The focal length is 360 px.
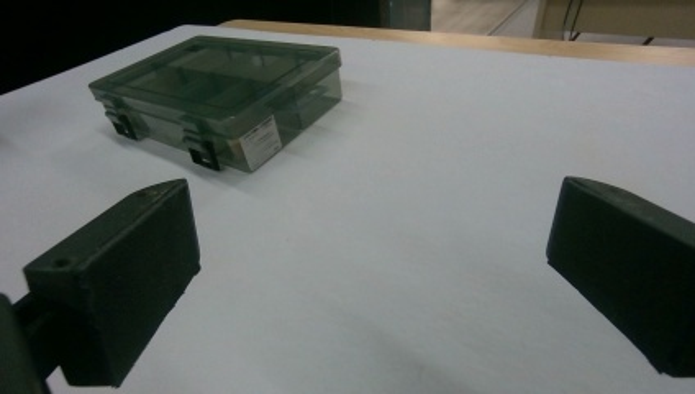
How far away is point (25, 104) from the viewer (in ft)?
1.460

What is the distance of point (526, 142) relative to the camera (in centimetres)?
24.7

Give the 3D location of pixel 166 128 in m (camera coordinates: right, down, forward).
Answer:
(-0.148, -0.056, 0.292)

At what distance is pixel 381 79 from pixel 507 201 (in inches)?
7.92

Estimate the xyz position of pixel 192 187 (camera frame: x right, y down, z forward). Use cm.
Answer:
(-11.4, -0.7, 26.2)

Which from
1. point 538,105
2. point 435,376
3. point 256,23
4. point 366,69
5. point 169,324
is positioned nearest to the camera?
point 435,376

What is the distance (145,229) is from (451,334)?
12.9 centimetres

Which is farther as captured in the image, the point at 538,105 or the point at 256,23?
the point at 256,23

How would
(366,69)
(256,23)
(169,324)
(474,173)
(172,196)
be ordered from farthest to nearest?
(256,23)
(366,69)
(474,173)
(169,324)
(172,196)

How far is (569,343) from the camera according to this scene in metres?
0.142

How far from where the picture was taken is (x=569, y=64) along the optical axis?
324 mm

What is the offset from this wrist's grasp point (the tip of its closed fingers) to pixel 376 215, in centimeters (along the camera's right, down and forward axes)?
(0.9, 0.5, 10.1)

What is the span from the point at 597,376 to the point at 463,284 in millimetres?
59

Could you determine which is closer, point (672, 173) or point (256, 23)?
point (672, 173)

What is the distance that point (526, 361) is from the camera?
0.139 metres

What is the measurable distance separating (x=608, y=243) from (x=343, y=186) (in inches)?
7.01

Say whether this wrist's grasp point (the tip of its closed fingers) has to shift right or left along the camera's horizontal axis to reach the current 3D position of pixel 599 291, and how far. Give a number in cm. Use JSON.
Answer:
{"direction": "right", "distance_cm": 4.4}

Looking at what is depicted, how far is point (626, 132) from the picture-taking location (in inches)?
9.39

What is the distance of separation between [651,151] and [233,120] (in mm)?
267

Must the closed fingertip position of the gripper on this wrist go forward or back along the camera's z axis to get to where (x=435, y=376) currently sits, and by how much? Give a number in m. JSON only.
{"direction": "forward", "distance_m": 0.028}

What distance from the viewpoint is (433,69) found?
359 mm

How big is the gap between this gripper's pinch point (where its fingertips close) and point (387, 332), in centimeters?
7.1

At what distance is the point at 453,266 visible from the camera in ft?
0.585

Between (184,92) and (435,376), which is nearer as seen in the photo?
(435,376)

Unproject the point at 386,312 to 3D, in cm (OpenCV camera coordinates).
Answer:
(1.8, 5.4, 16.5)

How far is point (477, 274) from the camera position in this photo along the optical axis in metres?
0.172

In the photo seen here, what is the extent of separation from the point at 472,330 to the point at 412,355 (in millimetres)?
28
